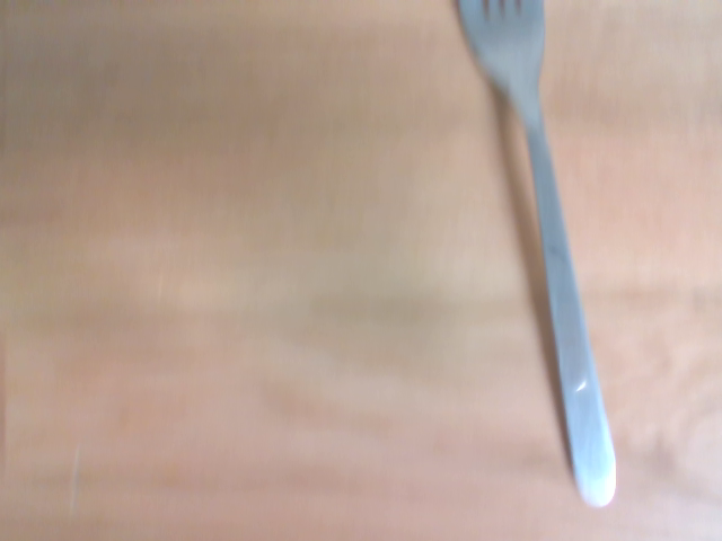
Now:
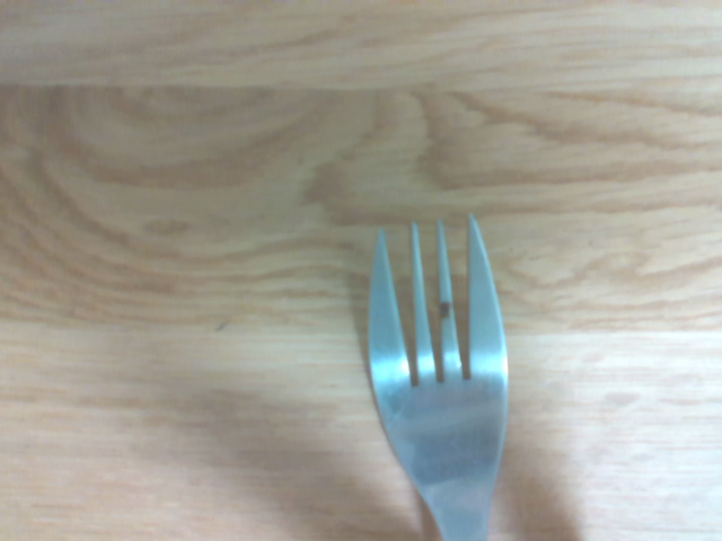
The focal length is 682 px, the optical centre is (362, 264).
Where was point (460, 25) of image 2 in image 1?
out of view
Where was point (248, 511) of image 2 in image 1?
[389, 123]
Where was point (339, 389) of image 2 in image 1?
[442, 42]
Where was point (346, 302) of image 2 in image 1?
out of view
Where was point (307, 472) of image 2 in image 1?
[425, 96]
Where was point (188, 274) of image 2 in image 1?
out of view
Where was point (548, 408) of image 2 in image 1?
[576, 43]
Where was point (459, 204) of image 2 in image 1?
out of view
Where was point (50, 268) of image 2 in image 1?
out of view
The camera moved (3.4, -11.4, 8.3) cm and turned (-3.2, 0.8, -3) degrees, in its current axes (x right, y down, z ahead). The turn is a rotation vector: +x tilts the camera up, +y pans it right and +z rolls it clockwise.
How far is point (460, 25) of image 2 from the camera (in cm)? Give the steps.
In image 1: out of view, so can't triangulate
Estimated depth ≈ 14.4 cm
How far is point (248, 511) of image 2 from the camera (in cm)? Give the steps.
In image 1: (389, 123)
Lens distortion: small
Corrected for the turn = (389, 123) rotated by (3.2, -0.8, 3) degrees = (388, 84)
Disparity in y = 84 - 511 = -427 px
Pixels from centre = 84 - 264 = -180 px
Depth = (focal length × move down - pixels from centre × move ahead) / disparity = (682 × (-11.4) - (-180) × 8.3) / (-427) = (-7774.8 - (-1494)) / (-427) = -6280.8 / (-427) = 14.7 cm
